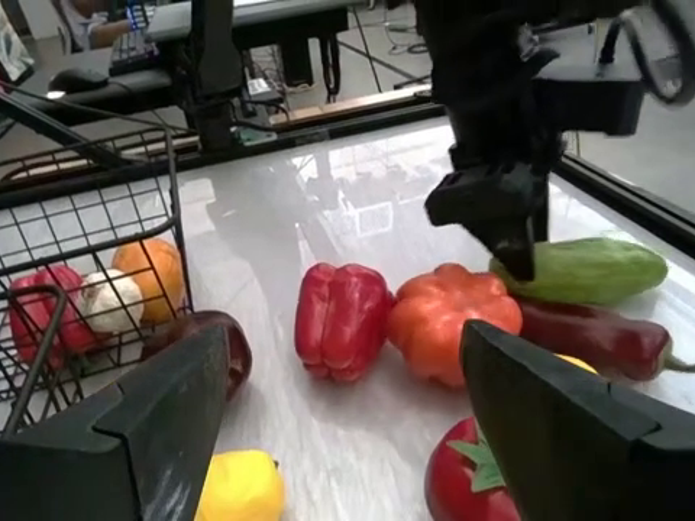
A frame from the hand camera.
Width-wise, the red pepper seen at (345, 297) comes in at 6.0 centimetres.
The direct distance between the red pepper seen at (345, 297) and the cucumber seen at (600, 269) works out to 19.1 centimetres.
In this image, the depth of the red pepper seen at (345, 297) is roughly 31.8 centimetres.
